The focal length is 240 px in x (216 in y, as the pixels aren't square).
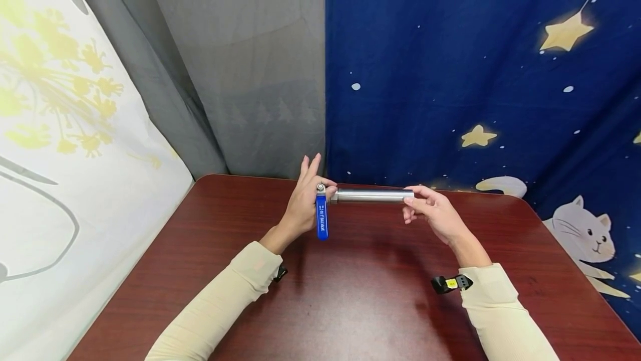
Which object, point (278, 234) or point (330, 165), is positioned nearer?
point (278, 234)

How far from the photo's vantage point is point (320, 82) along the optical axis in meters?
0.504

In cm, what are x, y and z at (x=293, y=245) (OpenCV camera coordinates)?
(-7.6, 17.0, 55.4)

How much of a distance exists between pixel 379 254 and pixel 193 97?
668 millimetres

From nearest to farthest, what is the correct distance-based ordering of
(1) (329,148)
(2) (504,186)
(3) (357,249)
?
(3) (357,249) < (1) (329,148) < (2) (504,186)

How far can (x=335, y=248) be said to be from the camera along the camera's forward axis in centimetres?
55.6

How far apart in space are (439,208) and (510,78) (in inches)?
13.56

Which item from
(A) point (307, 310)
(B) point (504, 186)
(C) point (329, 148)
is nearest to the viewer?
(A) point (307, 310)

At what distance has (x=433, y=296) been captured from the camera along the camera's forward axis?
48.9 centimetres

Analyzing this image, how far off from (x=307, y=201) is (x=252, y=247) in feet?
0.393

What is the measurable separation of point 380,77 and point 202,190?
0.577m

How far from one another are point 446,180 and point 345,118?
1.255 feet

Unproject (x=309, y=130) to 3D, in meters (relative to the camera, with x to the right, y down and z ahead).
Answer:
(-0.042, -0.138, 0.594)

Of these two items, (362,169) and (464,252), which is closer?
(464,252)

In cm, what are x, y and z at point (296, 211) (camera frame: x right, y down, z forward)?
(-5.2, 5.9, 40.2)

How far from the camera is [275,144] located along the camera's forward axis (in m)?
0.668

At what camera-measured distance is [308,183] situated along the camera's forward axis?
0.418 meters

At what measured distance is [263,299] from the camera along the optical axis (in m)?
0.463

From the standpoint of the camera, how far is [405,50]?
0.447 metres

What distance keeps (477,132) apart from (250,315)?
0.666 metres

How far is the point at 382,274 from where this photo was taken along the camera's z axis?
1.705 feet

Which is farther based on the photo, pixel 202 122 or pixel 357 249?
pixel 202 122

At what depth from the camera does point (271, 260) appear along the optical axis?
1.217 feet
